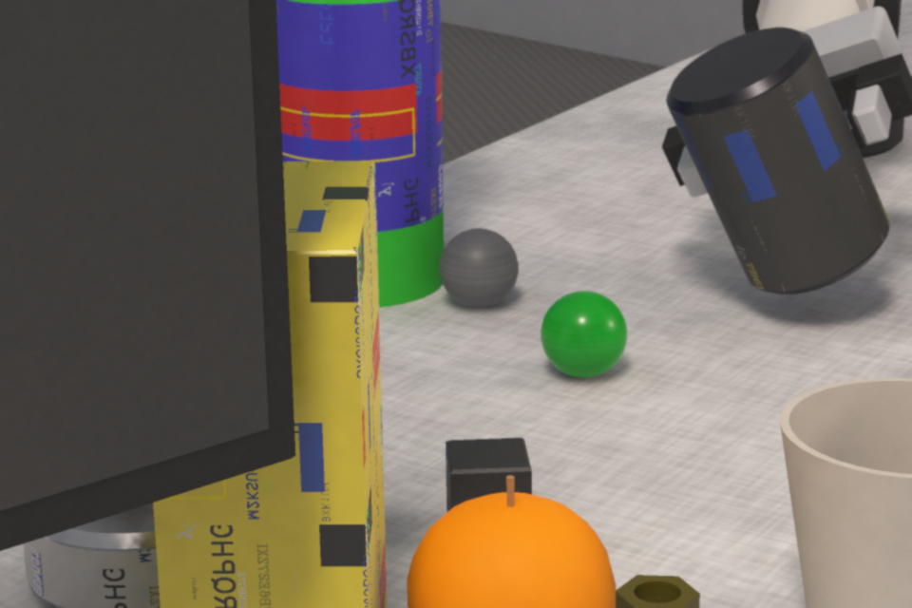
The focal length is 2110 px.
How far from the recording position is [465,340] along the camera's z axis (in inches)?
40.13

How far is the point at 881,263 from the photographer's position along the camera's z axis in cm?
112.0

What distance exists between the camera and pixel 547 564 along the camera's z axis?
2.206 feet

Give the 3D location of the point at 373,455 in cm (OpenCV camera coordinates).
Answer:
(-2.7, 4.9, 68.3)

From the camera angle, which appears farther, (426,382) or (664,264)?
(664,264)

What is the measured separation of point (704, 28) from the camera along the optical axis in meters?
5.50

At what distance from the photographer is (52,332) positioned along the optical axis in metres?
0.54

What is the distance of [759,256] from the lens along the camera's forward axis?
3.307 feet

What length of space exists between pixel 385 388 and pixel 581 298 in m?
0.10

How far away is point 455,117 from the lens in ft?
16.90

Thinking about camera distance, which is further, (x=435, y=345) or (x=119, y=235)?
(x=435, y=345)

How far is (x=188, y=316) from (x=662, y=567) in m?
0.28

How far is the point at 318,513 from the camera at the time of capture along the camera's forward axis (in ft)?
2.09

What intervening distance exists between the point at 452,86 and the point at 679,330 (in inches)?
175.43

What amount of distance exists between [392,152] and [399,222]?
0.04 m

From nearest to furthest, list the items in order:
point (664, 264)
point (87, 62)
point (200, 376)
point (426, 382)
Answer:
1. point (87, 62)
2. point (200, 376)
3. point (426, 382)
4. point (664, 264)

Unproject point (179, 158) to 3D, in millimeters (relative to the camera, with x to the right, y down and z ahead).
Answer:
(-72, -38, 552)
